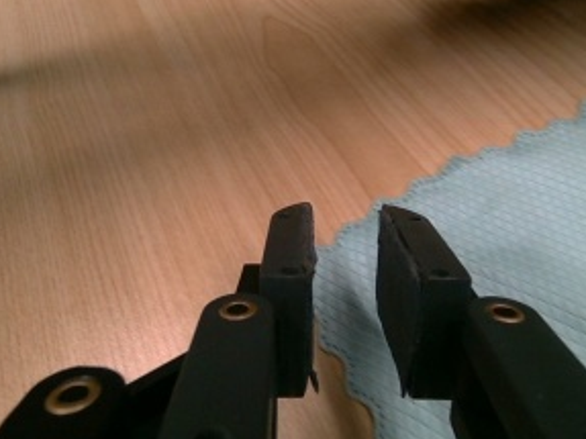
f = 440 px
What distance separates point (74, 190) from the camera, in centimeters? About 15.3 centimeters
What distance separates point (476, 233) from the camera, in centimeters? About 12.9 centimeters
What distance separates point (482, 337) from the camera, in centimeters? About 6.5 centimeters
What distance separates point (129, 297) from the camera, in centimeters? About 12.9 centimeters
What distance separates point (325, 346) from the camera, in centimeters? About 11.5 centimeters
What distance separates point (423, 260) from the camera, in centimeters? About 7.9 centimeters
